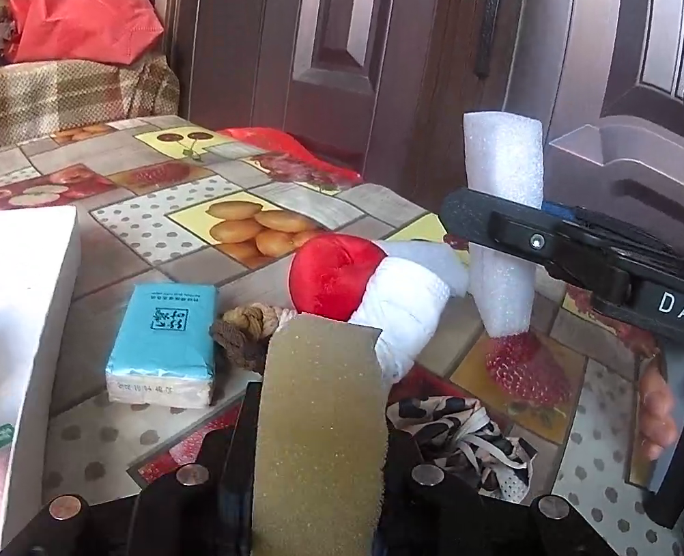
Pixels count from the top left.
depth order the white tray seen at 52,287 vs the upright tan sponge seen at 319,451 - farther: white tray
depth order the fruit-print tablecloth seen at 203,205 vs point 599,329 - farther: fruit-print tablecloth seen at 203,205
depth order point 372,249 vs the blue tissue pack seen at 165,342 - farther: point 372,249
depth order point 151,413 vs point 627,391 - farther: point 627,391
